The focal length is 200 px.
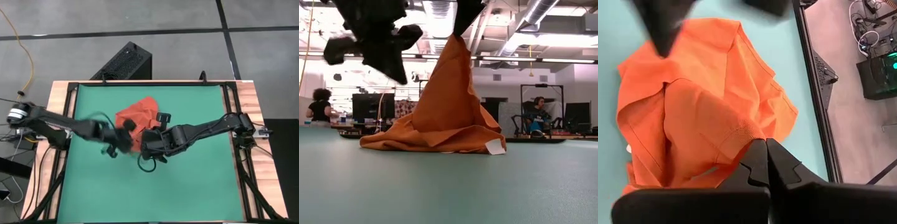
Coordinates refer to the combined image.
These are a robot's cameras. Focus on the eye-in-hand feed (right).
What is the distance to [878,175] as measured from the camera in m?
2.556

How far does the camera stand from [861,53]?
2.826 meters

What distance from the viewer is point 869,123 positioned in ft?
8.624

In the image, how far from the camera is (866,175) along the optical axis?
2394mm

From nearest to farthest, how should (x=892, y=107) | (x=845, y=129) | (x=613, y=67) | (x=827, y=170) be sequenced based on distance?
(x=613, y=67) → (x=827, y=170) → (x=845, y=129) → (x=892, y=107)

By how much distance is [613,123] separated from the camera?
10.03 inches

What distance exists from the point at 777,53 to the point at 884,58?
105.43 inches

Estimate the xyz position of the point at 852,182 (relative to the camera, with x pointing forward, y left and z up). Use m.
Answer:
(2.199, -1.131, -0.756)

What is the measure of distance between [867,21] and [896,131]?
1699 millimetres

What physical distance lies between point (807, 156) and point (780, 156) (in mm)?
414

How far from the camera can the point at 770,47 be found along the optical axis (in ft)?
1.473

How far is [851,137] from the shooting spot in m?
2.328

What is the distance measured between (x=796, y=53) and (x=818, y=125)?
186 mm

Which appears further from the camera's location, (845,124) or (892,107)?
(892,107)

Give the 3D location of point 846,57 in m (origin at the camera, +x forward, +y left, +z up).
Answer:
(2.566, -1.236, 0.683)

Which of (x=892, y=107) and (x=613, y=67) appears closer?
(x=613, y=67)

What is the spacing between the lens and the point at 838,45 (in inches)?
99.02

